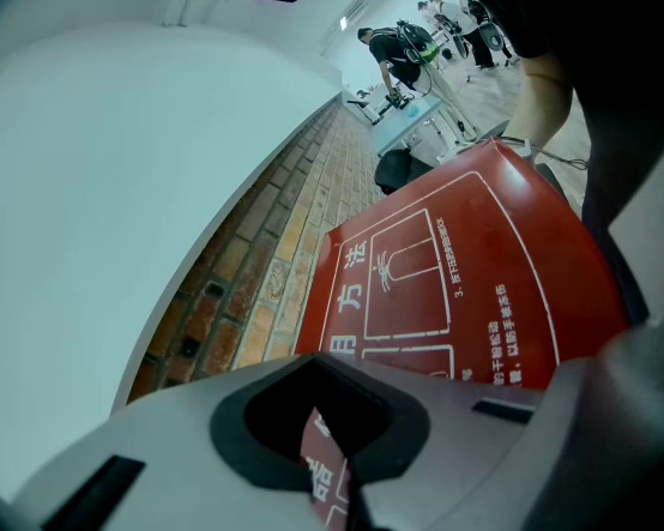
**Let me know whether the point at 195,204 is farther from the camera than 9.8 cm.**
Yes.

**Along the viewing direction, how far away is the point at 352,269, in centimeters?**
Its depth is about 14.3 cm.

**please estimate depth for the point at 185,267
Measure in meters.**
About 0.211 m.

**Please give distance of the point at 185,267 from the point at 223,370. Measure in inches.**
Straight line: 7.8 in.

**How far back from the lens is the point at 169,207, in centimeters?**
I'd estimate 18.5 cm.

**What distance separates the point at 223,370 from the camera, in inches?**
10.5 in or so.

